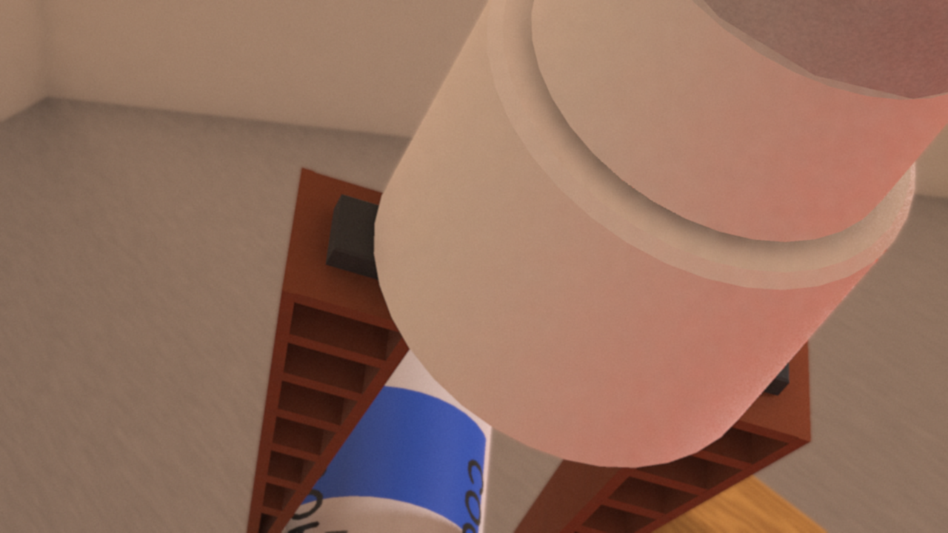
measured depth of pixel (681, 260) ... 35 centimeters
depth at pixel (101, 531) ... 267 centimeters
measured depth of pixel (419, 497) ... 50 centimeters
